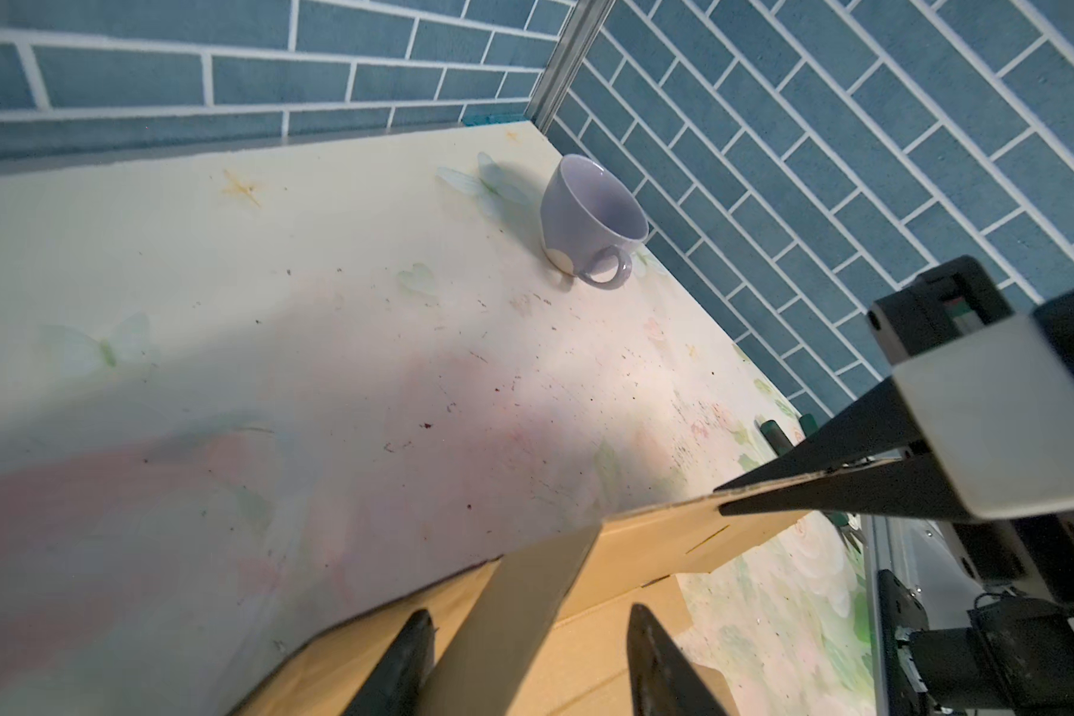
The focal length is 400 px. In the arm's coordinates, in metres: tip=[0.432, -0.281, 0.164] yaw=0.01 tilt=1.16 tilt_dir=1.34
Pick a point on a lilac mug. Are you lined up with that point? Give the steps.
Lilac mug: at (596, 230)
Spot straight below the gripper: (523, 624)
Error right in the image ~ 0.124 m
Error up in the image ~ 0.336 m
Image right, in the arm's axes = (cos(yaw), sin(yaw)) = (cos(0.01), sin(0.01)) = (1.000, 0.010)
Image up, in the arm's axes = (-sin(yaw), cos(yaw)) = (-0.010, 1.000)
Move = error right * image right + error up * image up = 0.124 * (1.000, 0.010) + 0.336 * (-0.010, 1.000) = (0.121, 0.337) m
New position = tip + move = (0.432, -0.281) + (0.121, 0.337) = (0.553, 0.056) m
Length of the move = sqrt(0.121**2 + 0.337**2) = 0.358 m
Lined up (within 0.02 m)? 0.358 >= 0.02, so no
